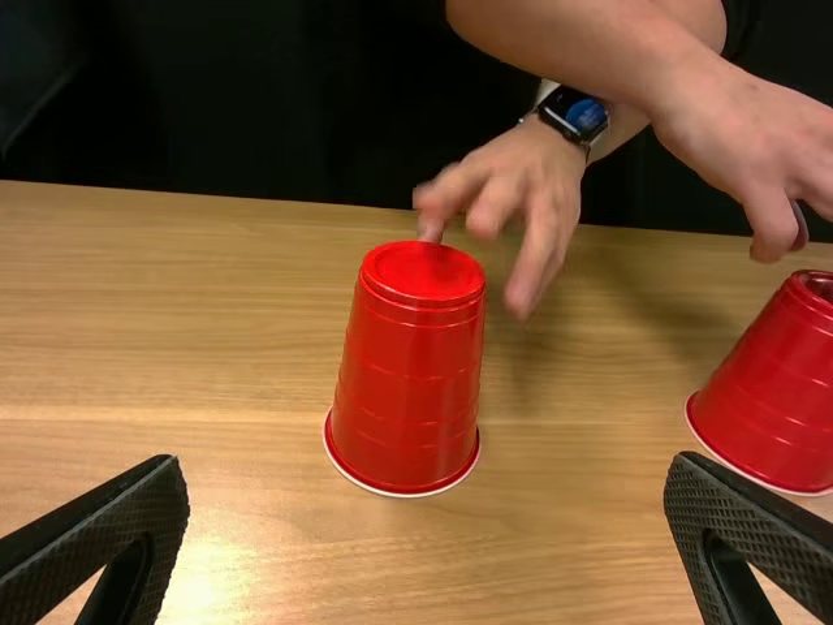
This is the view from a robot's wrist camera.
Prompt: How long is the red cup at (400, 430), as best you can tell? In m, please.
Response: 0.135 meters

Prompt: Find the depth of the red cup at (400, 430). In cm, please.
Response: 25.6 centimeters

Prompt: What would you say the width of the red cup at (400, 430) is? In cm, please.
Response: 7.1 centimeters

